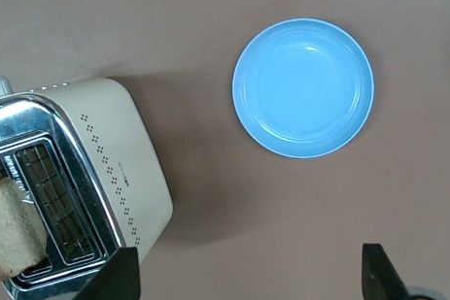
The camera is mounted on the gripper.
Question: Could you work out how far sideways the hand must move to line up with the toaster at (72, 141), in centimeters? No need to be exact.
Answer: Left by 20 centimeters.

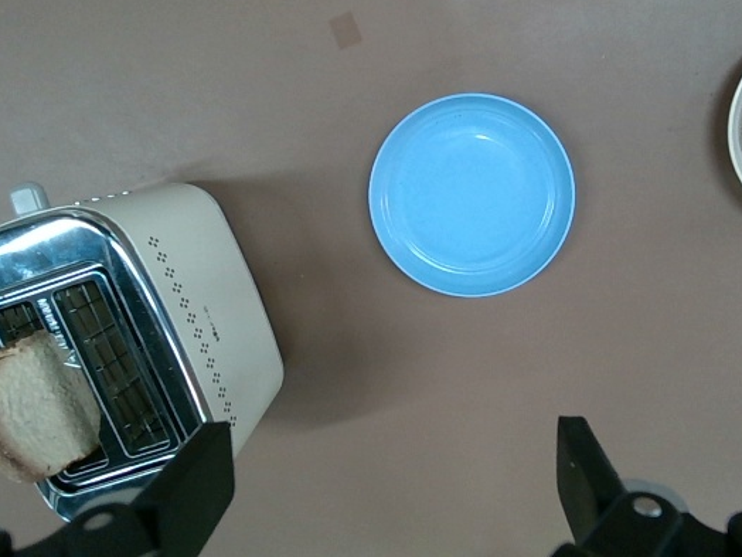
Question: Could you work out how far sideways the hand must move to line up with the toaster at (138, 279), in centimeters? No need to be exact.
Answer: Left by 20 centimeters.

